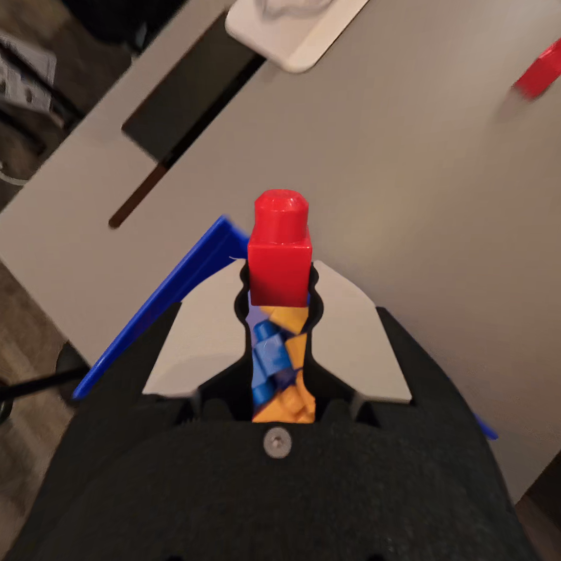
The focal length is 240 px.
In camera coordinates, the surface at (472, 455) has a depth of 2.0 in.
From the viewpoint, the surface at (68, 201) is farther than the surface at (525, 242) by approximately 3.3 in.
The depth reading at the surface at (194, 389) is 2.5 in.
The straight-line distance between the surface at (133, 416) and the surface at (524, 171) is 17.1 in.
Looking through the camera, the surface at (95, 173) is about 14.2 in away.
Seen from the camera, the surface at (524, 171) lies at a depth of 11.2 in.
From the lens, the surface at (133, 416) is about 2.2 in away.
